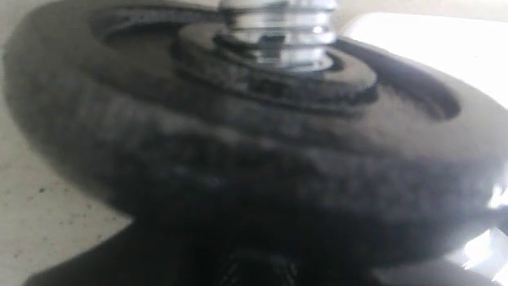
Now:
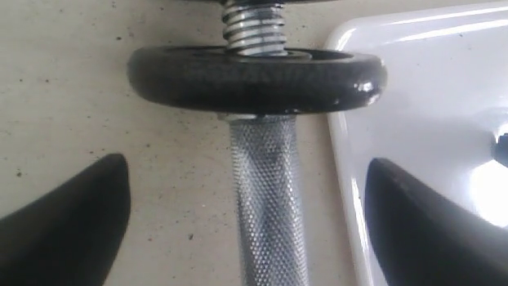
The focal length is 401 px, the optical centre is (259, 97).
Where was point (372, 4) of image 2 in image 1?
out of view
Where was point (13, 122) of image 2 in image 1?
out of view
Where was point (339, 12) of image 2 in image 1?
out of view
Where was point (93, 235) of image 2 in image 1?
on the gripper
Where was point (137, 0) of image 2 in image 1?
out of view
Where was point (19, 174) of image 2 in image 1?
out of view
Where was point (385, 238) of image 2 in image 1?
on the gripper
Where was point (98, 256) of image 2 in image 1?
on the gripper
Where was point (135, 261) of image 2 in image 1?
out of view
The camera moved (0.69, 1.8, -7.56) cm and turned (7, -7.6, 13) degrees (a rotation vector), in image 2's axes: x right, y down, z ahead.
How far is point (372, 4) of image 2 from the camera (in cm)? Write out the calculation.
Match in image 1: out of view, so can't triangulate
Estimated depth ~ 25.5 cm
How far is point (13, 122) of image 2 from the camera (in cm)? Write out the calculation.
Match in image 1: out of view, so can't triangulate
Estimated depth ~ 14.8 cm
